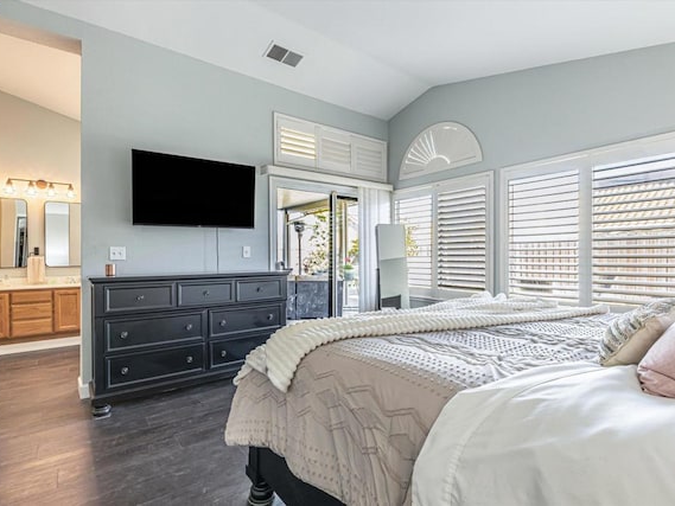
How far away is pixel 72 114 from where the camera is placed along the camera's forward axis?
5228 mm

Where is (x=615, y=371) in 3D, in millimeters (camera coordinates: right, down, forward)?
(685, 293, 947)

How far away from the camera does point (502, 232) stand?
391 cm

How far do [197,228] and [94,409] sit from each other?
68.3 inches

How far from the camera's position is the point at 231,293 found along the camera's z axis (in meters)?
3.37

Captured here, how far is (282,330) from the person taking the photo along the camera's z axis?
161 cm

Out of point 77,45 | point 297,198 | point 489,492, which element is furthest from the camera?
point 297,198

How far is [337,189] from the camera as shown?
458cm

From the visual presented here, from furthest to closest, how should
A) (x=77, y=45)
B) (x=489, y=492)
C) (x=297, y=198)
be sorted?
1. (x=297, y=198)
2. (x=77, y=45)
3. (x=489, y=492)

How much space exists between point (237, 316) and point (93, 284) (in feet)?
3.92

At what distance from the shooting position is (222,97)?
377cm

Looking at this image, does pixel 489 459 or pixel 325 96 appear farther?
pixel 325 96

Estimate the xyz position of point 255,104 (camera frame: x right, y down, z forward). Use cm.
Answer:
(-89, -160, 399)

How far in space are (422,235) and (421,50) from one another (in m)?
2.06

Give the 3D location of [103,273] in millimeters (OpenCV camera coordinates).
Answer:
(-1995, 171, 3103)

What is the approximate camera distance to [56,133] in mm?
5166

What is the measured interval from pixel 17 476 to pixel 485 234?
4.15 metres

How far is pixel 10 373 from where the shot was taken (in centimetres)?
366

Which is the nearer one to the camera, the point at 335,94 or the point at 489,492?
the point at 489,492

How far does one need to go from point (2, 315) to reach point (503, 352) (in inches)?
220

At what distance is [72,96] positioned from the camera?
183 inches

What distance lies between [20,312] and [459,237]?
544cm
